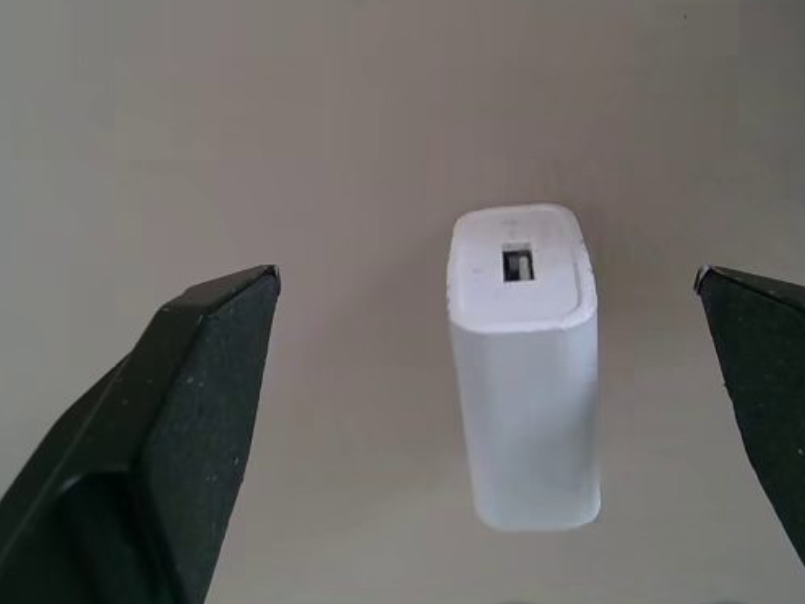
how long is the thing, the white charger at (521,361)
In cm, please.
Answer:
Roughly 5.9 centimetres
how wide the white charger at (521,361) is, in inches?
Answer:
Roughly 0.9 inches
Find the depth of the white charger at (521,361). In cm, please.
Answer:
Roughly 9.9 centimetres
